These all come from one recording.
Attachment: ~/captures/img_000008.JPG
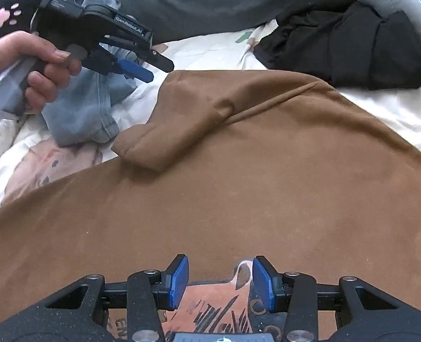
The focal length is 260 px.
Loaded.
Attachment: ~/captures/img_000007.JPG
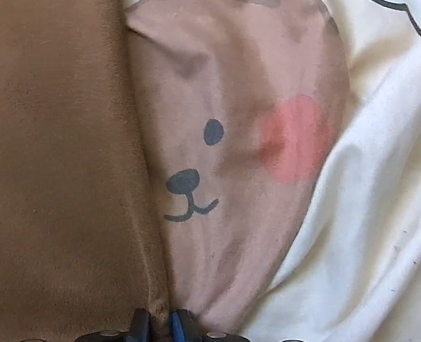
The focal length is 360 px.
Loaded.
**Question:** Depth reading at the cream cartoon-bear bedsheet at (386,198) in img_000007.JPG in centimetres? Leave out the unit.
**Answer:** 14.3

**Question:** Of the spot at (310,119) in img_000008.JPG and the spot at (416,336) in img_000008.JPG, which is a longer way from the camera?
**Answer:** spot at (310,119) in img_000008.JPG

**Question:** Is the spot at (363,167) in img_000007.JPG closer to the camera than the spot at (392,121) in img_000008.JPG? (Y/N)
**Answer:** Y

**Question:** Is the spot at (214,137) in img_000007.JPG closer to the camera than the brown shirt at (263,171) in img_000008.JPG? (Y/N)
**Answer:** Y

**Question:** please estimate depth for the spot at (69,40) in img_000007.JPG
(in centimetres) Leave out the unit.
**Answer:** 13.9

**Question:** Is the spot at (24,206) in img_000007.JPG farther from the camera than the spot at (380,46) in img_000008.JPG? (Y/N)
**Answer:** N

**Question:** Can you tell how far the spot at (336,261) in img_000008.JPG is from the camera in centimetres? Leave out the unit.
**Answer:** 17.6

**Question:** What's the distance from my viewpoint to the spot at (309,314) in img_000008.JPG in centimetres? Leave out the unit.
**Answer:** 6.3

